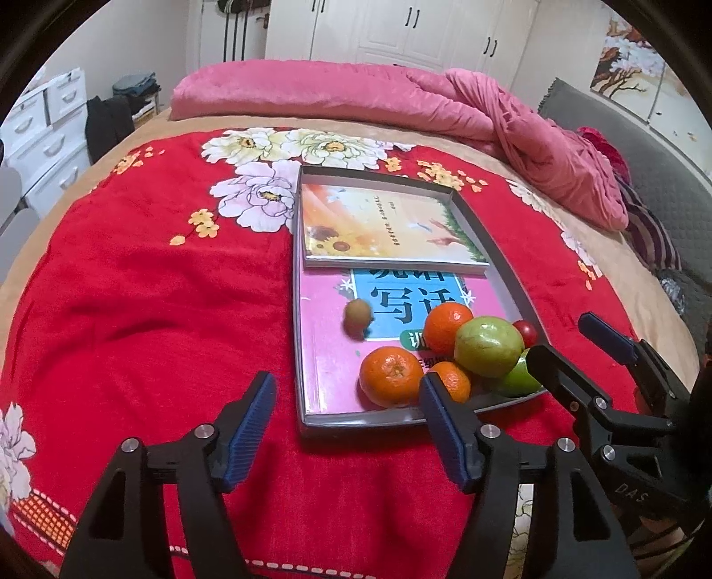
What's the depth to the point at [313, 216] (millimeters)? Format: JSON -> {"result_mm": 279}
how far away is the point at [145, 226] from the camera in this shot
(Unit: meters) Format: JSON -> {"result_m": 0.228}
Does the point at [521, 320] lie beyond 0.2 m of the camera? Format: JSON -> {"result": true}
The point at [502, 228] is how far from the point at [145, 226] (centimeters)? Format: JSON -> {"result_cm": 46.9}
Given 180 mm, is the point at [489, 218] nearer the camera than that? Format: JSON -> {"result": false}
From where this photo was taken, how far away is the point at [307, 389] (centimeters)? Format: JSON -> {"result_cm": 17.8}
